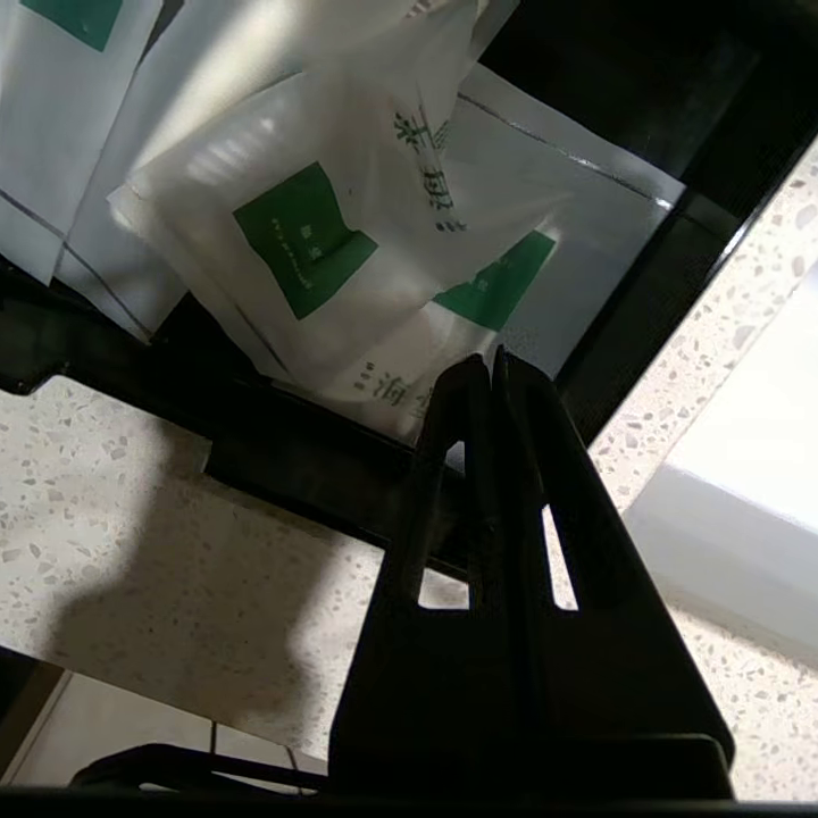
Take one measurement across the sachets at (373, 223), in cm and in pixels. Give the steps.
Actual size ~ 5.9 cm
Edges: (278, 83), (427, 301)
Size in the image = sqrt((427 - 278)**2 + (301 - 83)**2) = 264 px
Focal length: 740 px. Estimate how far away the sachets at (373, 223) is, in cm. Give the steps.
Distance = focal length * actual size / size in the image = 740 * 5.9 / 264 = 16.5 cm
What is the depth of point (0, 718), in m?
1.300
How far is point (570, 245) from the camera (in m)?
0.185
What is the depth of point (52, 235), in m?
0.180
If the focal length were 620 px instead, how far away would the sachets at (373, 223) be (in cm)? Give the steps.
Distance = focal length * actual size / size in the image = 620 * 5.9 / 264 = 13.9 cm
